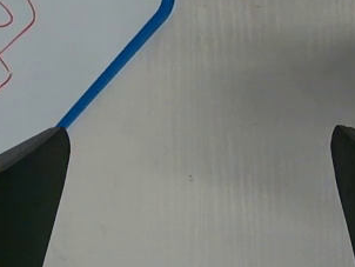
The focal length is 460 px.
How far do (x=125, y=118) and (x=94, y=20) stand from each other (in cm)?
6.2

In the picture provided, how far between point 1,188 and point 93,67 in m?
0.19

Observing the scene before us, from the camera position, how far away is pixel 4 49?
323mm

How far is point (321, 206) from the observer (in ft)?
0.75

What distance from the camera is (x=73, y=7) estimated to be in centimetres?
28.2

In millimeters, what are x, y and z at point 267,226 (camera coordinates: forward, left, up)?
(249, -48, -49)

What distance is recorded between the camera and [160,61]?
259 millimetres

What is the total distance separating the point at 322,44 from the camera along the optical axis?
0.21 metres

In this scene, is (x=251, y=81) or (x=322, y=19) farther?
(x=251, y=81)

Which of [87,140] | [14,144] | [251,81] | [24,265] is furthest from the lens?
[14,144]

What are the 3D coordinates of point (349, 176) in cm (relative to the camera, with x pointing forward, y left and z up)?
(13.7, -5.2, -1.3)

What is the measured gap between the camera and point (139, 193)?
0.29 meters

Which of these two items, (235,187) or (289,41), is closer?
(289,41)

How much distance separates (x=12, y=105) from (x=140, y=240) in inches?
5.25

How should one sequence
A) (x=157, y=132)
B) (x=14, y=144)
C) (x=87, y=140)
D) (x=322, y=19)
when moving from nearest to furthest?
(x=322, y=19) < (x=157, y=132) < (x=87, y=140) < (x=14, y=144)

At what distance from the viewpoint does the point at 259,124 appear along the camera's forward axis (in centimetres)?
23.7

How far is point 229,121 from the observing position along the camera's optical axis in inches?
9.65

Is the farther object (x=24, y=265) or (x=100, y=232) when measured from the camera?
(x=100, y=232)

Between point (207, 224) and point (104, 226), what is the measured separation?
0.08m

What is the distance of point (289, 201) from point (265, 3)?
10.2cm

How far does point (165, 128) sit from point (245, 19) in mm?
80

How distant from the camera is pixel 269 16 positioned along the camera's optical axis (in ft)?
0.72

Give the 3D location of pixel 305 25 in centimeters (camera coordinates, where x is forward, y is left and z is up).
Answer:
(21.2, -6.1, 5.2)
